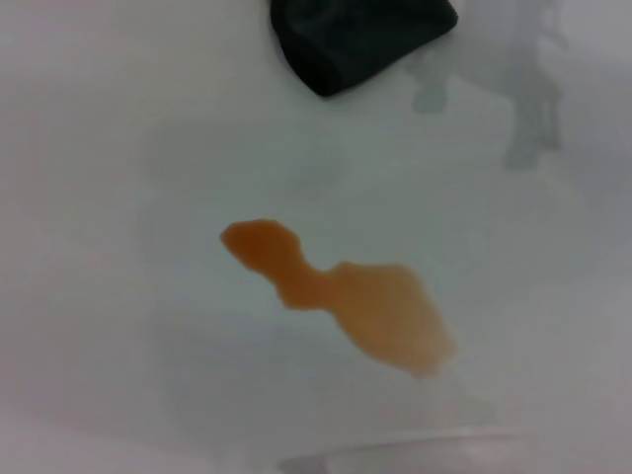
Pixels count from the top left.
<question>quick q: pixel 409,63 farther from cam than pixel 86,438? Reply YES or NO.</question>
<answer>YES.</answer>
<question>How far is pixel 249,139 located from pixel 409,63 in cm? Leave out the unit.</question>
<answer>11.7</answer>
<question>please estimate depth for pixel 429,59
[cm] Leave out the unit.</question>
<answer>37.9</answer>
<question>what depth is pixel 249,139 at
[cm] Leave out the unit.</question>
<answer>33.4</answer>
<question>How far off is pixel 199,373 from whoever took this picture in cm? Leave out the unit.</question>
<answer>26.3</answer>
<question>What distance is pixel 200,228 from the camera at in cm? Leave out the unit.</question>
<answer>30.2</answer>
